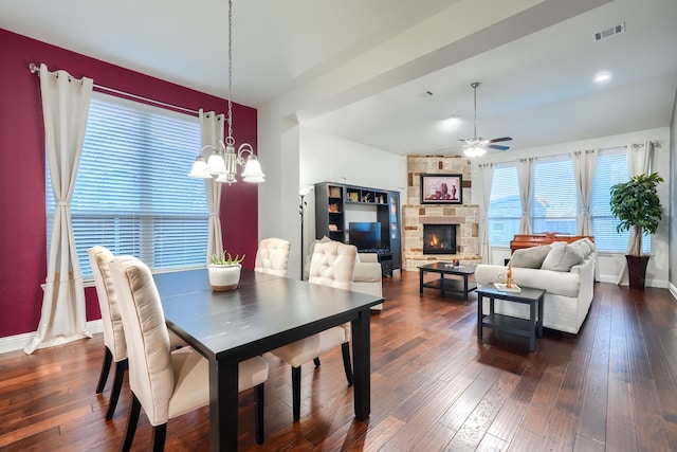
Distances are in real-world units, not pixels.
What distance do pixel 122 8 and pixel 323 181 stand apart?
3.76m

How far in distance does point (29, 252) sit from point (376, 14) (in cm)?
385

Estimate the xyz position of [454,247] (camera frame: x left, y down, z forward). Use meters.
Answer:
(-2.89, 0.53, 7.27)

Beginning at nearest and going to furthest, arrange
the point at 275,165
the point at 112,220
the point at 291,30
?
the point at 291,30
the point at 112,220
the point at 275,165

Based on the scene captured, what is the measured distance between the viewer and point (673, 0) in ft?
7.98

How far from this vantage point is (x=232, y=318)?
1.44 m

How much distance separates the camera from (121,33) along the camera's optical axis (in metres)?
2.68

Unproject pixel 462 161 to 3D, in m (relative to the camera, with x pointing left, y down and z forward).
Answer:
(-3.12, -1.62, 7.33)

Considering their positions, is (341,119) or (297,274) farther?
(341,119)

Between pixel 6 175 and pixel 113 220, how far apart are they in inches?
35.1

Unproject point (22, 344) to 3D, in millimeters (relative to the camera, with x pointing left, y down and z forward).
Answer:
(2981, 1118, 2754)

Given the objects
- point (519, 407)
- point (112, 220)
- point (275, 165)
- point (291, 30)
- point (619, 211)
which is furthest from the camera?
point (619, 211)

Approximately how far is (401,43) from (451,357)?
2846mm

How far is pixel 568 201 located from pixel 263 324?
280 inches

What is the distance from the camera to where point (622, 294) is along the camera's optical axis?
468 centimetres

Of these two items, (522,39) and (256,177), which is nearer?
(256,177)

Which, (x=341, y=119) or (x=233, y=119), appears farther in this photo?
(x=341, y=119)

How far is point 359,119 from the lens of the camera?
5.25 metres

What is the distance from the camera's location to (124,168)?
3334 millimetres

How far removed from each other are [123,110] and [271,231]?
223cm

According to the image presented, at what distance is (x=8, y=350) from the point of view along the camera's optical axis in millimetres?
2691

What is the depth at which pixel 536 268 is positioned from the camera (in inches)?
130

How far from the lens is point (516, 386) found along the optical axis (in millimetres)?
2082
